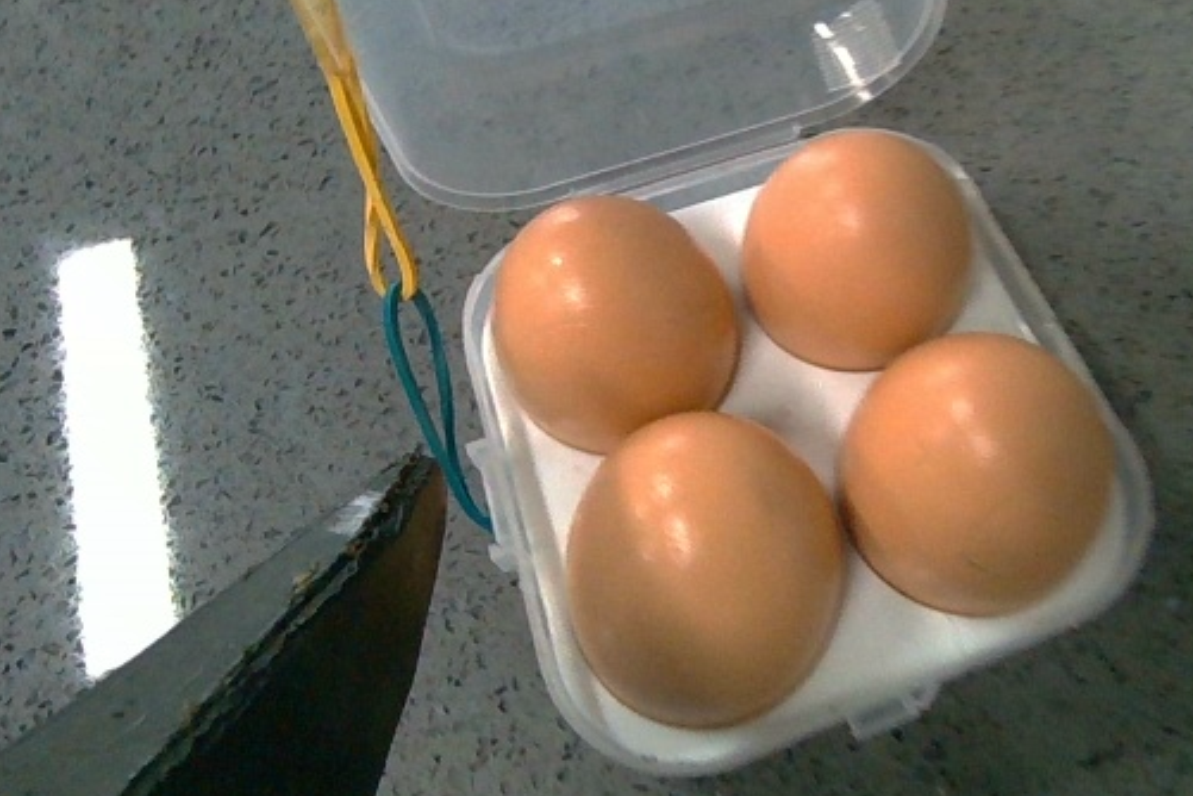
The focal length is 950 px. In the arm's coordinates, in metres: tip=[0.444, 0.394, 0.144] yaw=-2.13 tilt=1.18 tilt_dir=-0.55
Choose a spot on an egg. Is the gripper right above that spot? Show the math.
Egg: pixel (701, 563)
Going straight down, the gripper lands at: (795, 594)
Error right in the image ≈ -0.012 m
Error up in the image ≈ 0.003 m
Image right, in the arm's axes = (cos(yaw), sin(yaw)) = (cos(-2.13), sin(-2.13)) = (-0.531, -0.848)
Image up, in the arm's axes = (-sin(yaw), cos(yaw)) = (0.848, -0.531)
Move = error right × image right + error up × image up = -0.012 × (-0.531, -0.848) + 0.003 × (0.848, -0.531) = (0.009, 0.009) m
Goal = tip + move = (0.444, 0.394) + (0.009, 0.009) = (0.453, 0.403) m
Length of the move = √(0.009² + 0.009²) = 0.013 m
Lined up (within 0.02 m)? 0.013 < 0.02, so yes
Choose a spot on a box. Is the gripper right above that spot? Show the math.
Box: pixel (763, 728)
Going straight down, the gripper lands at: (795, 594)
Error right in the image ≈ -0.004 m
Error up in the image ≈ -0.013 m
Image right, in the arm's axes = (cos(yaw), sin(yaw)) = (cos(-2.13), sin(-2.13)) = (-0.531, -0.848)
Image up, in the arm's axes = (-sin(yaw), cos(yaw)) = (0.848, -0.531)
Move = error right × image right + error up × image up = -0.004 × (-0.531, -0.848) + (-0.013) × (0.848, -0.531) = (-0.009, 0.010) m
Goal = tip + move = (0.444, 0.394) + (-0.009, 0.010) = (0.435, 0.404) m
Length of the move = √((-0.009)² + 0.010²) = 0.013 m
Lined up (within 0.02 m)? 0.013 < 0.02, so yes
